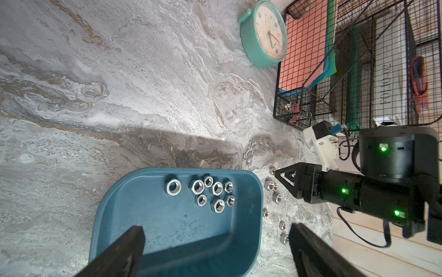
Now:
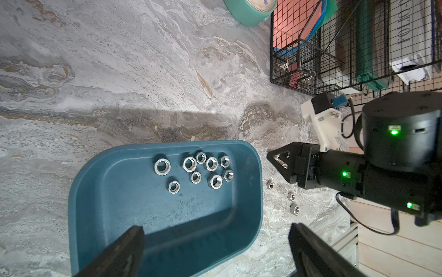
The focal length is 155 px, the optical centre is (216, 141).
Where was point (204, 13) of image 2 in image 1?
[225, 52]
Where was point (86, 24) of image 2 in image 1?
[127, 50]
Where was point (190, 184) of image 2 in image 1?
[195, 206]
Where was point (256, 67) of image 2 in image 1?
[263, 103]
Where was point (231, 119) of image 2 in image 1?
[238, 147]
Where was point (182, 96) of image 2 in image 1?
[198, 122]
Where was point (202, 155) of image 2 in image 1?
[210, 179]
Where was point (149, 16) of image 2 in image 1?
[181, 49]
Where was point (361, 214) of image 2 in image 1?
[341, 249]
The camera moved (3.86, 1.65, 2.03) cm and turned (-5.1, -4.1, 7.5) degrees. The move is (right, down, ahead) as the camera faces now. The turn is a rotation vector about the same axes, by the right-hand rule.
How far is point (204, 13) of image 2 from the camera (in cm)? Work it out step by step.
Match in image 1: (225, 52)
Lens distortion: small, but non-square pixels can throw off triangulation
Depth ≈ 27.9 cm
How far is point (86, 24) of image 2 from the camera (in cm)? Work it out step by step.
Match in image 1: (127, 50)
Lens distortion: small, but non-square pixels can throw off triangulation
Depth ≈ 19.6 cm
